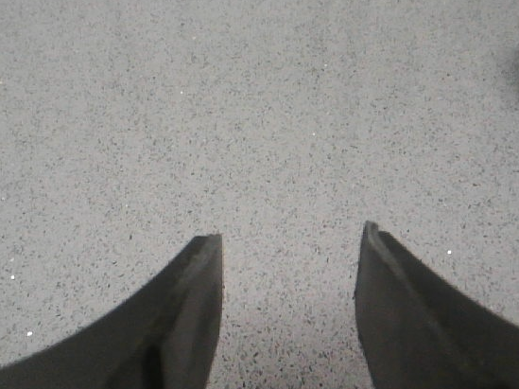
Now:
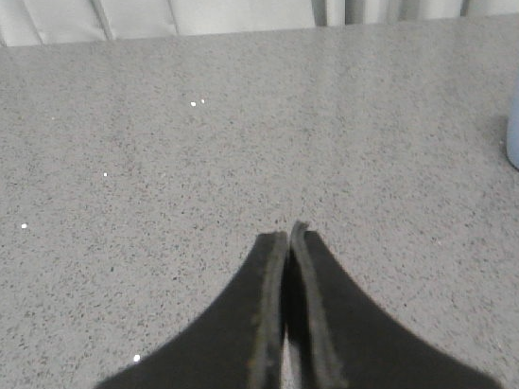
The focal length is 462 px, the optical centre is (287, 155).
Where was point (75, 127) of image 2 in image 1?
[74, 70]
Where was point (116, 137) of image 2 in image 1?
[118, 83]
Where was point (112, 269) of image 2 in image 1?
[131, 236]
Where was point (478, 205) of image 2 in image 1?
[489, 161]
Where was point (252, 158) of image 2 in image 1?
[259, 107]
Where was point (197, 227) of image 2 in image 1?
[207, 190]
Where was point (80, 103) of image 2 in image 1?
[75, 39]
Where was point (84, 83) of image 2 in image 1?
[76, 12]
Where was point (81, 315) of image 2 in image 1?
[108, 285]
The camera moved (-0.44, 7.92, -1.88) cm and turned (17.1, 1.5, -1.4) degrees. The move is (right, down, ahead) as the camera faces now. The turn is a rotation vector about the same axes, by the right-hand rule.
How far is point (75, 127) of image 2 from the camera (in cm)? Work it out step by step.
Match in image 1: (74, 70)
Lens distortion: small
Corrected for the turn = (74, 70) rotated by (-17.1, -1.5, 1.4) degrees = (62, 204)
Parallax in y = 204 - 127 = 77 px
Pixels from centre = 204 - 155 = 49 px
Depth = (focal length · move down - pixels from centre · move ahead) / parallax = (462 · 7.92 - 49 · (-1.88)) / 77 = (3659.04 - (-92.12)) / 77 = 3751.16 / 77 = 48.7 cm
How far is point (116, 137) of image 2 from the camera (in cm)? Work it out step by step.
Match in image 1: (118, 83)
Lens distortion: small
Corrected for the turn = (118, 83) rotated by (-17.1, -1.5, 1.4) degrees = (105, 218)
Parallax in y = 218 - 137 = 81 px
Pixels from centre = 218 - 155 = 63 px
Depth = (focal length · move down - pixels from centre · move ahead) / parallax = (462 · 7.92 - 63 · (-1.88)) / 81 = (3659.04 - (-118.44)) / 81 = 3777.48 / 81 = 46.6 cm
